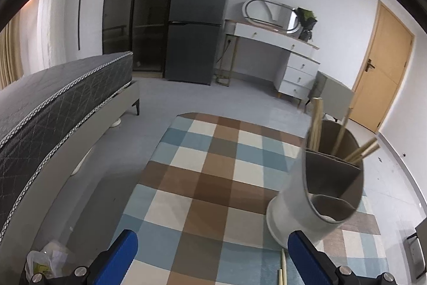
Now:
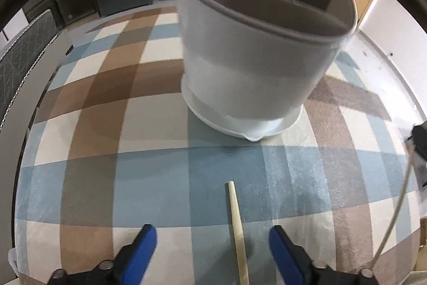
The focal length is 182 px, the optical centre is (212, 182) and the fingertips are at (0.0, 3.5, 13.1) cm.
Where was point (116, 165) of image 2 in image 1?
[221, 250]
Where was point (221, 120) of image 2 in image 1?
[282, 239]
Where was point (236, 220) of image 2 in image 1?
out of view
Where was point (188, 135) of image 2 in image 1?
[263, 242]
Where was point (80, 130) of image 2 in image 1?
[191, 215]
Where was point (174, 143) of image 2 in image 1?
[255, 245]
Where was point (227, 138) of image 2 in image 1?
[281, 247]
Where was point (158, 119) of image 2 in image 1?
[248, 229]
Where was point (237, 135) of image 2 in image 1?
[287, 247]
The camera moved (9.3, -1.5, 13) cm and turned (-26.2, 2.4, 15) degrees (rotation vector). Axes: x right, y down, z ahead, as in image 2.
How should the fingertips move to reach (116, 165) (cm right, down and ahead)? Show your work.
Same point in image 1: (221, 250)
Lens distortion: too large to triangulate
Estimated depth ≈ 14.0 cm
Right of the camera ≈ -8.2 cm
Down from the camera ≈ -1.5 cm
Offset = (right, down, depth) - fingertips = (-8.2, -1.5, 14.0) - (0.0, 3.5, 13.1) = (-8.2, -5.0, 0.9) cm
Would the fingertips close on that exact spot? no
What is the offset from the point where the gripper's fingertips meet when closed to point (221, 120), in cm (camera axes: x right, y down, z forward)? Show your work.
Same point in image 1: (282, 239)
Lens distortion: too large to triangulate
Estimated depth ≈ 13.6 cm
Right of the camera ≈ 0.7 cm
Down from the camera ≈ -4.8 cm
Offset = (right, down, depth) - fingertips = (0.7, -4.8, 13.6) - (0.0, 3.5, 13.1) = (0.7, -8.3, 0.5) cm
Would the fingertips close on that exact spot? no
